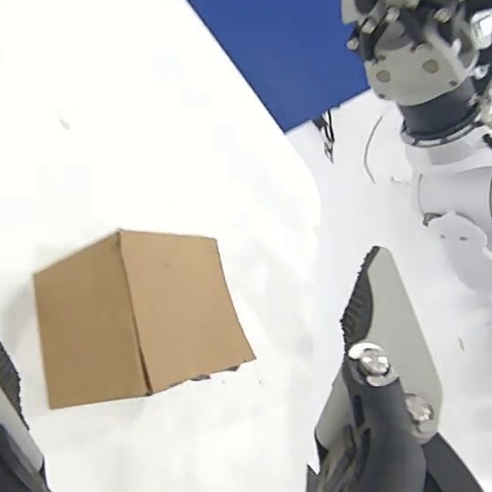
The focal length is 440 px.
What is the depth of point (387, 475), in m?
0.070
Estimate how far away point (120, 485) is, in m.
0.263
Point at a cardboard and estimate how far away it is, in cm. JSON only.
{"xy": [135, 315], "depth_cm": 20.3}
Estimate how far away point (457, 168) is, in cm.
37.2
